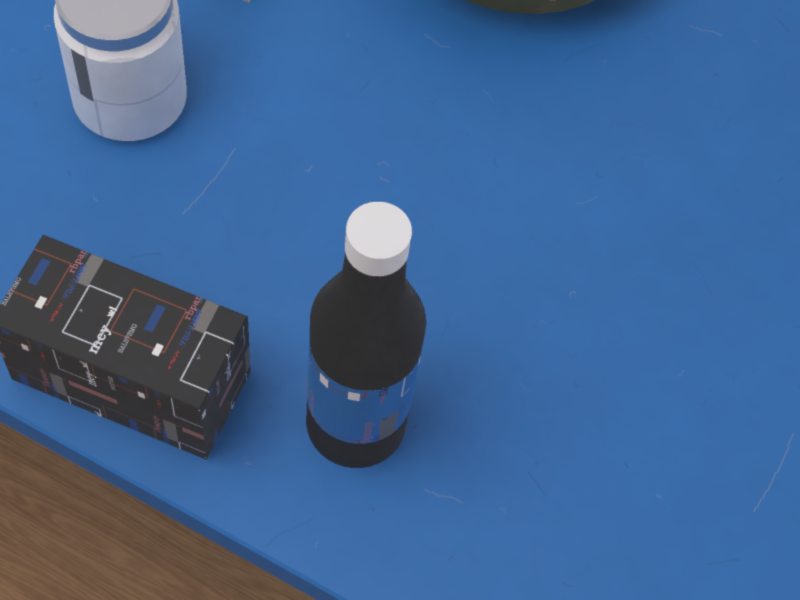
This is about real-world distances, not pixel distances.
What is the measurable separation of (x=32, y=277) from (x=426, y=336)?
241mm

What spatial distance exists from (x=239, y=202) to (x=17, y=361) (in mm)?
182

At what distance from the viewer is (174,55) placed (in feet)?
2.949

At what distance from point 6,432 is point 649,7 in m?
0.978

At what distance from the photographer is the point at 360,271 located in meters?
0.676

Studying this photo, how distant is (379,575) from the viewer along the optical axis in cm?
83.1

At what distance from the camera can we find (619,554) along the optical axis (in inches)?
33.33

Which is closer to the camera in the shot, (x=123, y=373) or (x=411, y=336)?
(x=411, y=336)

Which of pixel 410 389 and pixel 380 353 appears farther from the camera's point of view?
pixel 410 389

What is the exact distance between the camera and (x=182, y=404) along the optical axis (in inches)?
31.08

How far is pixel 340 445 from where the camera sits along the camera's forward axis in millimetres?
831

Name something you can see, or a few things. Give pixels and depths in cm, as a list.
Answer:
- box [124,346]: 79.9 cm

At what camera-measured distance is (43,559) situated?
1621mm

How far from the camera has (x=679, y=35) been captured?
1.022m

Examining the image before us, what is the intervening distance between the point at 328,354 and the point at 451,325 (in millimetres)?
182

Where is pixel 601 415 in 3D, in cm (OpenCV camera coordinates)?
(12.2, 7.0, 88.6)

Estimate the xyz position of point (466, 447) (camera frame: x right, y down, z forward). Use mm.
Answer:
(40, 88, 870)

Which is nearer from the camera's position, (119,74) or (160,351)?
(160,351)
